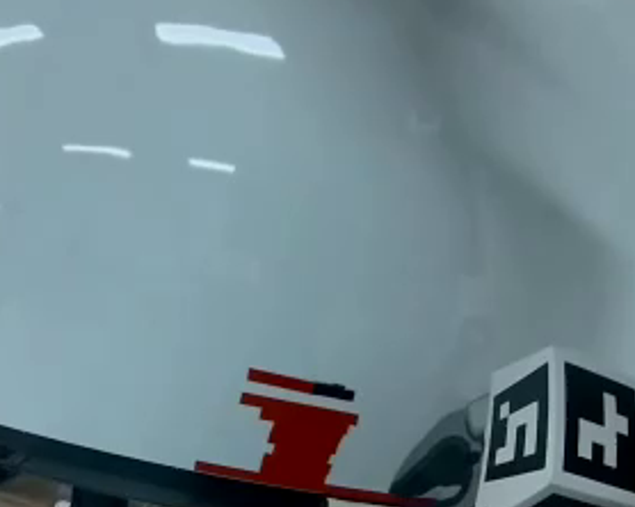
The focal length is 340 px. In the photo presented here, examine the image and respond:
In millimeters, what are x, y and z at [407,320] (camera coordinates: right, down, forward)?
(78, 54, 306)

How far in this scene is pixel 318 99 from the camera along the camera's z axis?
29.9cm

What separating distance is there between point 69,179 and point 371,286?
0.850 ft

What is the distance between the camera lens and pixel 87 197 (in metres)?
0.240

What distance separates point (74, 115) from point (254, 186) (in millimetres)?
160

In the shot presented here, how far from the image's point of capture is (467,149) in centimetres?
33.5

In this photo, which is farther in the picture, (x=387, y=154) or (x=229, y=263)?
(x=387, y=154)

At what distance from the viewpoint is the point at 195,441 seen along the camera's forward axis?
245mm

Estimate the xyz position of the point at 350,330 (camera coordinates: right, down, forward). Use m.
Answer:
(0.028, 0.061, 0.290)

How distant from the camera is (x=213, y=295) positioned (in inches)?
10.28

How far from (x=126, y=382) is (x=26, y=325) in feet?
0.337

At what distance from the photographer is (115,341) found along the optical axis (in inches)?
9.24

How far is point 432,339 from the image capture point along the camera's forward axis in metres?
0.312

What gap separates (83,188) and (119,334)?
0.124 meters

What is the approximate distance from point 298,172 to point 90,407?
26.0 centimetres

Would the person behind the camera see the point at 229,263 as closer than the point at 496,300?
Yes

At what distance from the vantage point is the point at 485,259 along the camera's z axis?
1.091ft

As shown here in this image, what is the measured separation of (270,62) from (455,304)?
0.252 meters

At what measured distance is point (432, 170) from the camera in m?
0.323

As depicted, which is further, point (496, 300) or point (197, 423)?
point (496, 300)

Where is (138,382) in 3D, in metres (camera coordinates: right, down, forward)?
(-0.140, 0.100, 0.237)
